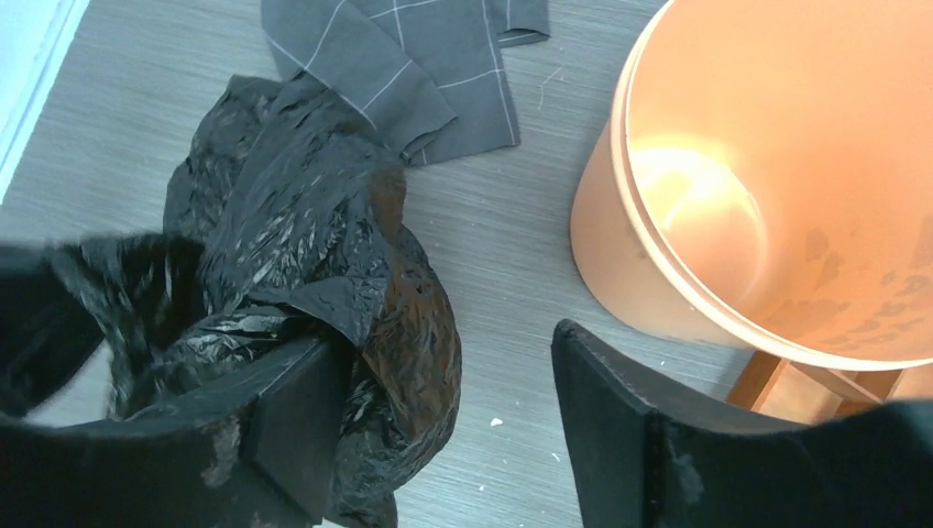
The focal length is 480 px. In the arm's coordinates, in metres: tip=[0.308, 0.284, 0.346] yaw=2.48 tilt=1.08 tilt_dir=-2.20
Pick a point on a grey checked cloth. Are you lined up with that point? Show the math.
Grey checked cloth: at (403, 54)
Going straight down, the gripper lands at: (478, 355)
Error right in the image ≈ -0.073 m
Error up in the image ≈ 0.302 m
Image right, in the arm's axes = (cos(yaw), sin(yaw)) = (cos(2.48), sin(2.48)) = (-0.789, 0.614)
Image up, in the arm's axes = (-sin(yaw), cos(yaw)) = (-0.614, -0.789)
Move = error right × image right + error up × image up = -0.073 × (-0.789, 0.614) + 0.302 × (-0.614, -0.789) = (-0.128, -0.283) m
Goal = tip + move = (0.308, 0.284) + (-0.128, -0.283) = (0.180, 0.001) m
Distance to move = √((-0.128)² + (-0.283)²) = 0.311 m
Lined up (within 0.02 m)? 0.311 ≥ 0.02, so no
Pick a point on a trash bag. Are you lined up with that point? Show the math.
Trash bag: at (160, 285)
Going straight down, the gripper lands at: (478, 355)
Error right in the image ≈ -0.141 m
Error up in the image ≈ 0.025 m
Image right, in the arm's axes = (cos(yaw), sin(yaw)) = (cos(2.48), sin(2.48)) = (-0.789, 0.614)
Image up, in the arm's axes = (-sin(yaw), cos(yaw)) = (-0.614, -0.789)
Move = error right × image right + error up × image up = -0.141 × (-0.789, 0.614) + 0.025 × (-0.614, -0.789) = (0.096, -0.106) m
Goal = tip + move = (0.308, 0.284) + (0.096, -0.106) = (0.404, 0.178) m
Distance to move = √(0.096² + (-0.106)²) = 0.143 m
Lined up (within 0.02 m)? 0.143 ≥ 0.02, so no
